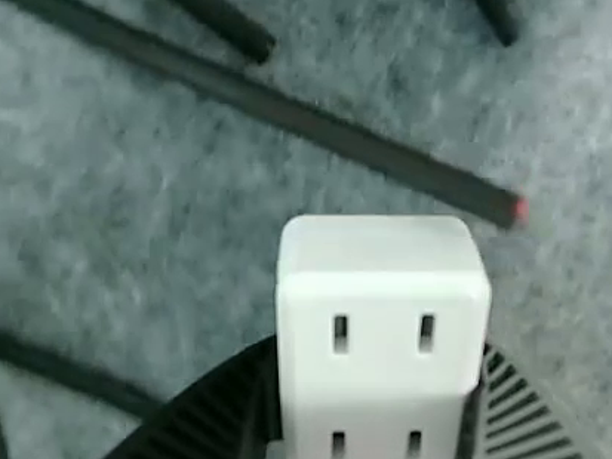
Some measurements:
1. What is the depth value of the white outlet socket at pixel (380, 285)?
About 9.8 centimetres.
2. I want to know how far the white outlet socket at pixel (380, 285) is from the spot at (157, 401).
About 7.8 centimetres.
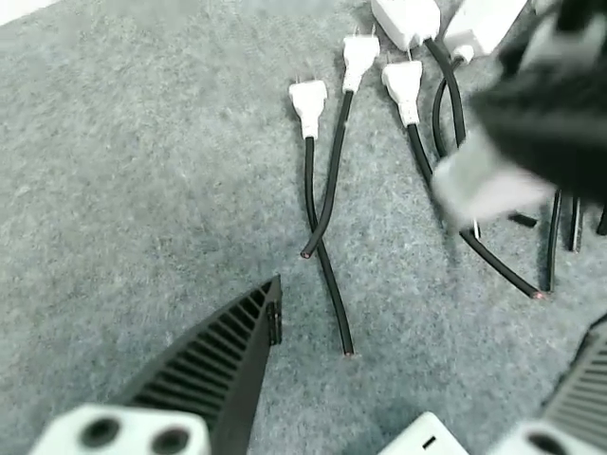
3. What is the depth value of the spot at (604, 217)?
About 21.5 centimetres.
4. I want to know how far the spot at (244, 227) is from the spot at (258, 417).
About 10.7 centimetres.
